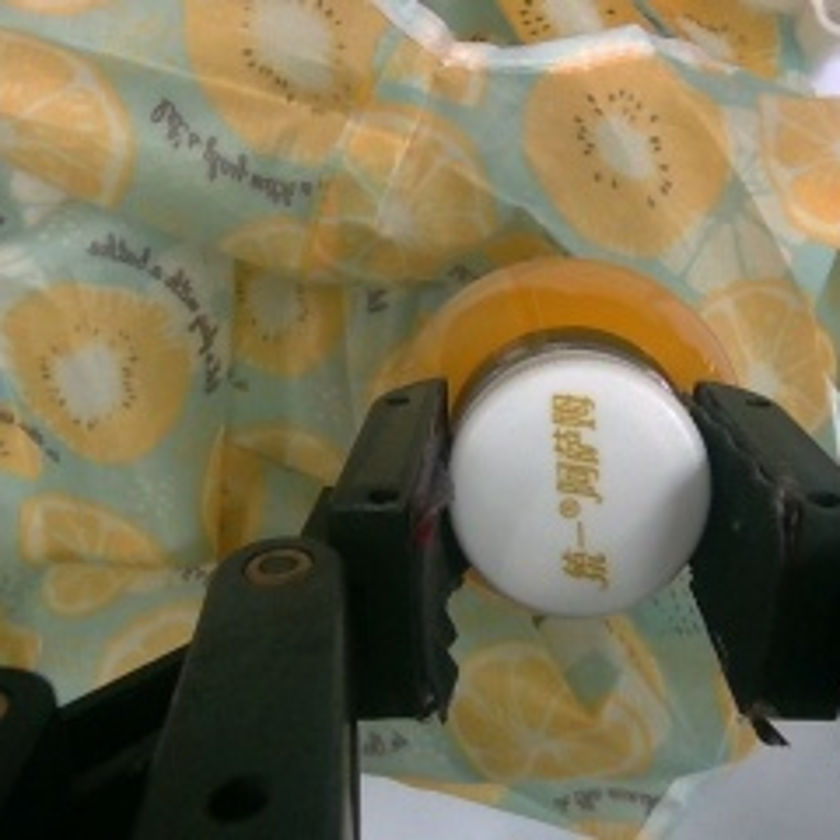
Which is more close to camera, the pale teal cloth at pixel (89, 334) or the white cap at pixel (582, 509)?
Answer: Between the pale teal cloth at pixel (89, 334) and the white cap at pixel (582, 509), the one closer to the camera is the white cap.
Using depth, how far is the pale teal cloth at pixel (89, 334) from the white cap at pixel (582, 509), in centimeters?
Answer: Between the pale teal cloth at pixel (89, 334) and the white cap at pixel (582, 509), the distance is 14.4 cm.
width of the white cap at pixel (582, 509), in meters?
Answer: Edge to edge, the white cap at pixel (582, 509) spans 0.031 m.
